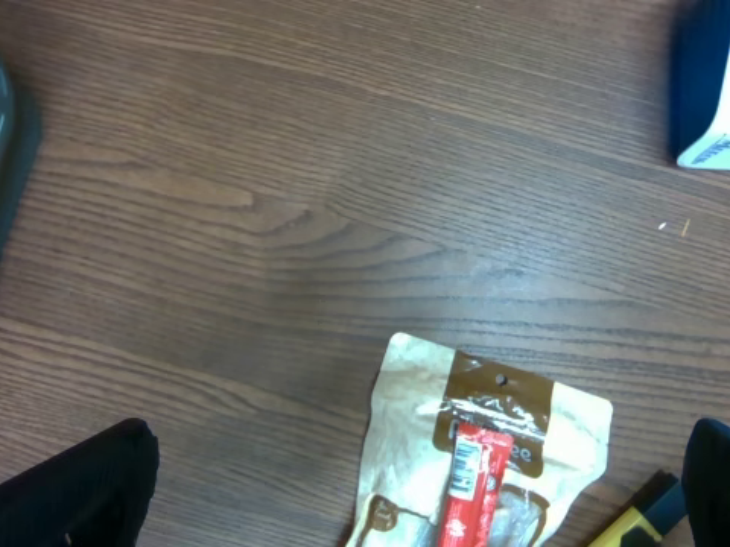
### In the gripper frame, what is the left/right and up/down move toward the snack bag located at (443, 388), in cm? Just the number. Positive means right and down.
(1.9, 13.3)

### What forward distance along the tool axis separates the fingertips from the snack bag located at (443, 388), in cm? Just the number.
18.3

